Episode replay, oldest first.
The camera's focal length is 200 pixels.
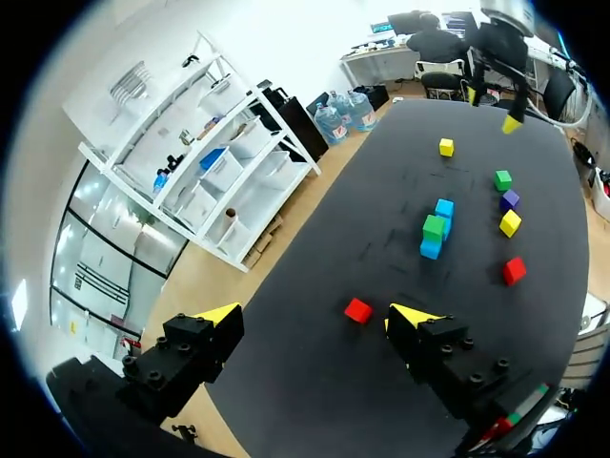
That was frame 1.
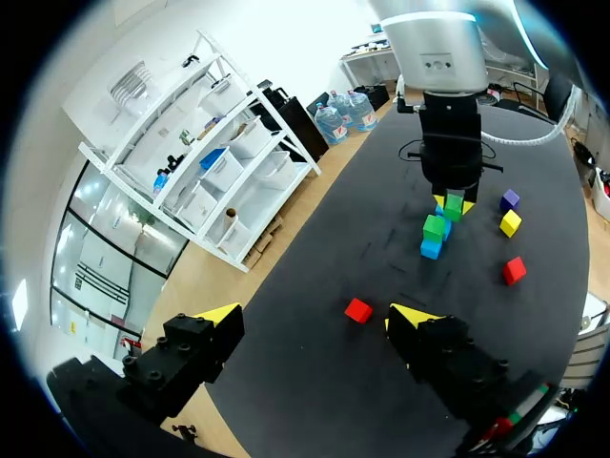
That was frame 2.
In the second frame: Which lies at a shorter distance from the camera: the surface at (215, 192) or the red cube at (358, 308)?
red cube at (358, 308)

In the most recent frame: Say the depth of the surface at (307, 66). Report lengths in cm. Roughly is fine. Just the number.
164

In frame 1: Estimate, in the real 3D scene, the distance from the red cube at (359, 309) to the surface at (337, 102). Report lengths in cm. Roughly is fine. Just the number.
196

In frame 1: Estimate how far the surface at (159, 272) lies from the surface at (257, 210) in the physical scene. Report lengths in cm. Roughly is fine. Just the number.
205

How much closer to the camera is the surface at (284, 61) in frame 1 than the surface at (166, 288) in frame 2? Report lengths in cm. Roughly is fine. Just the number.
75

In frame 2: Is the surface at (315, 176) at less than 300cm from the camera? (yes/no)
yes

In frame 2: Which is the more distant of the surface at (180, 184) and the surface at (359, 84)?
surface at (359, 84)

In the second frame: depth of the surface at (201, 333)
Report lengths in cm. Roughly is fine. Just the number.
6

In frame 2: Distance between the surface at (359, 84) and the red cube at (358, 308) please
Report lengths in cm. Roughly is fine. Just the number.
269

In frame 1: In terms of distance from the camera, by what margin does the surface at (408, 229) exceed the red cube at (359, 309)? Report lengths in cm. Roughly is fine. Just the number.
6

